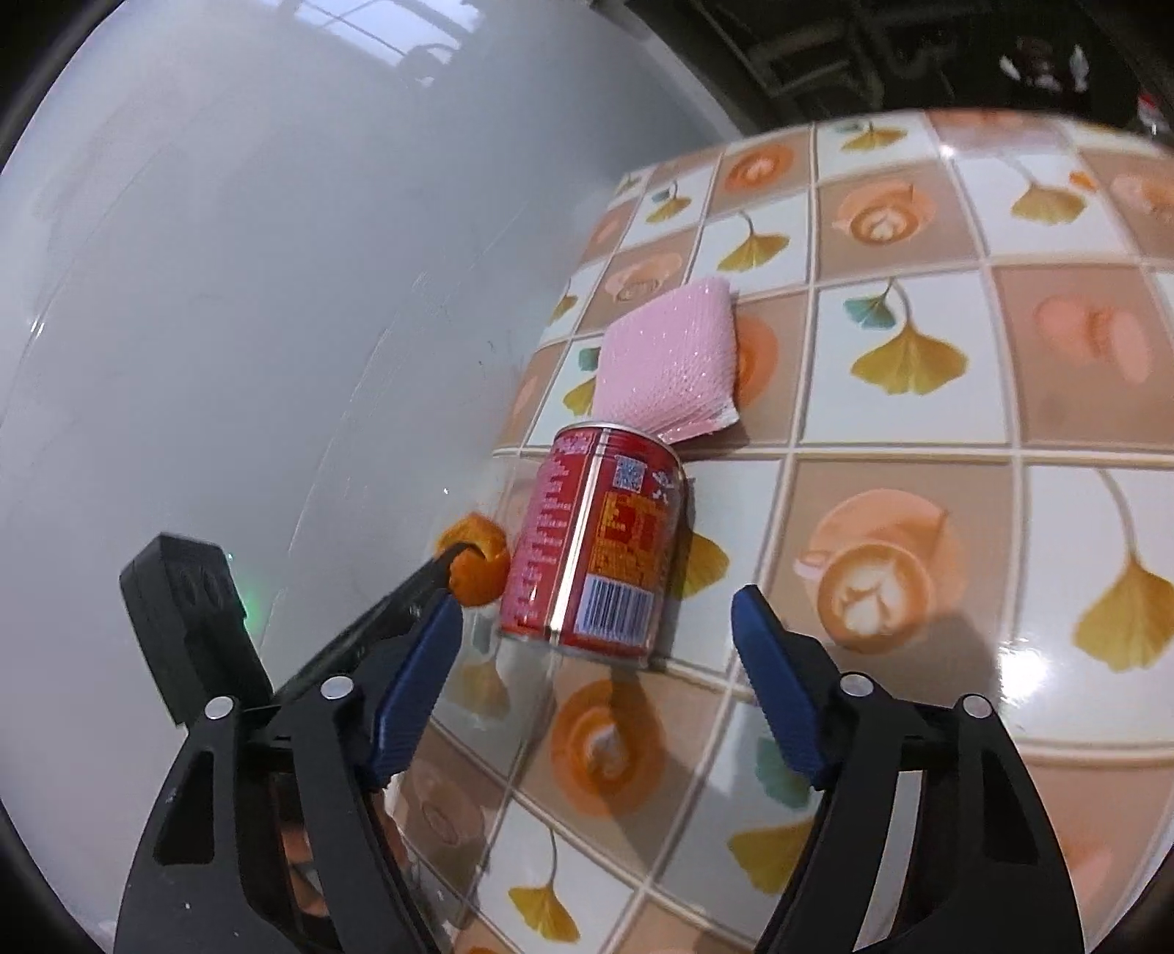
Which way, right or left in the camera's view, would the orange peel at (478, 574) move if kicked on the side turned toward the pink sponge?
left

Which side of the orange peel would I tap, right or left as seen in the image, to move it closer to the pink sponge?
left

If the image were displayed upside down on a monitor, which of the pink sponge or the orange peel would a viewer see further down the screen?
the pink sponge

